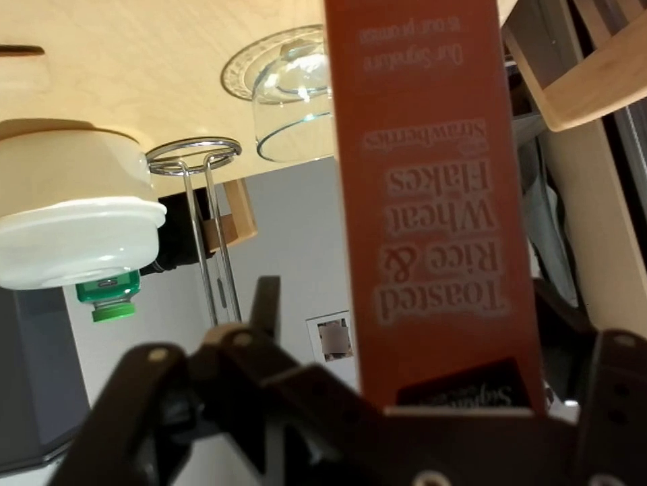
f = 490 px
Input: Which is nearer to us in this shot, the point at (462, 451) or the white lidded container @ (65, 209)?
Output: the point at (462, 451)
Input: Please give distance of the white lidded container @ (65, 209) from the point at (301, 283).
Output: 1.792 metres
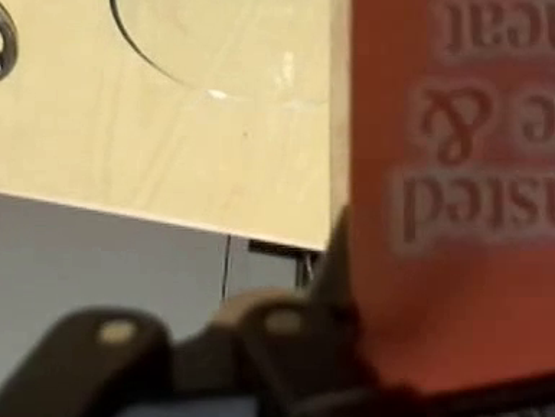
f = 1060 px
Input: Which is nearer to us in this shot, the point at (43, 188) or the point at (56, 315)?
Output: the point at (43, 188)
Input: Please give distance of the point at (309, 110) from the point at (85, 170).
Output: 0.190 metres
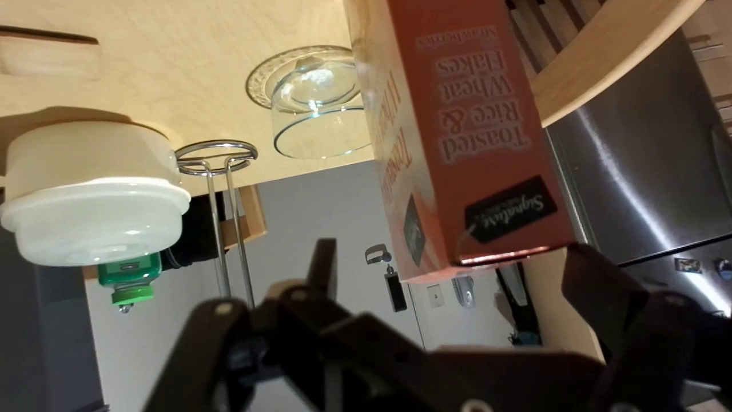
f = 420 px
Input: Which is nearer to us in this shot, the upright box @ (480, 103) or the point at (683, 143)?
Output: the upright box @ (480, 103)
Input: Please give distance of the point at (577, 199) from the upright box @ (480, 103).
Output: 1.617 metres
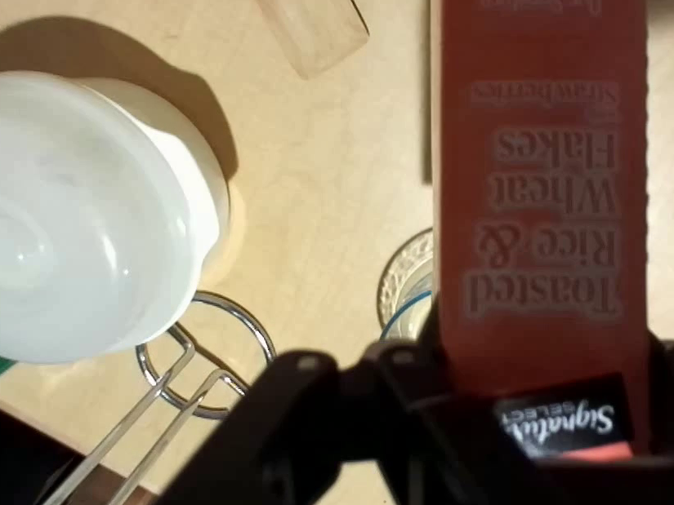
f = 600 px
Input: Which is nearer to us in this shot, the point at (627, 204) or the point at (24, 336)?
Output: the point at (627, 204)
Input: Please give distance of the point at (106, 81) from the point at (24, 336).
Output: 0.195 metres
